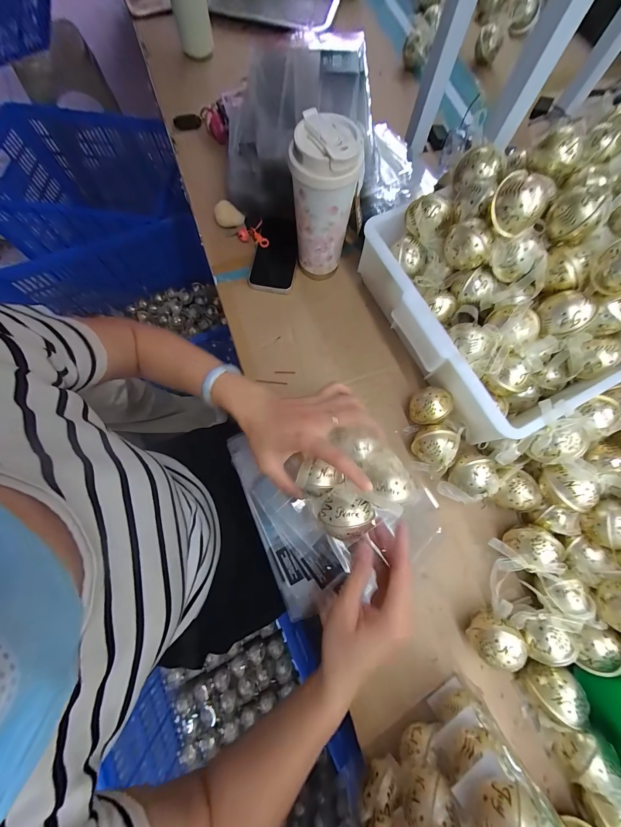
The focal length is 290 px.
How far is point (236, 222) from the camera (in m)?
0.480
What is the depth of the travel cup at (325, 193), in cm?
41.2
